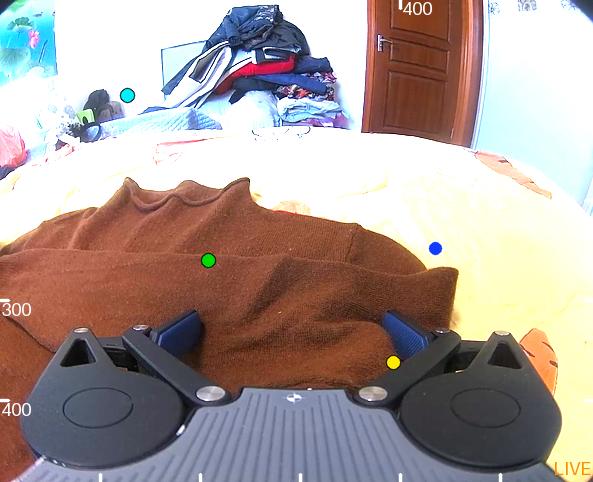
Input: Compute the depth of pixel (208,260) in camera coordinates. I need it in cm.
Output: 17.3 centimetres
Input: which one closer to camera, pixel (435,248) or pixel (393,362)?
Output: pixel (393,362)
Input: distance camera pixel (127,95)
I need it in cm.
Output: 208.9 centimetres
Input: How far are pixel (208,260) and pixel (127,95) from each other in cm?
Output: 293.9 centimetres
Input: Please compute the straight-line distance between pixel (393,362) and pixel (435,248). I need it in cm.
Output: 12.8 centimetres
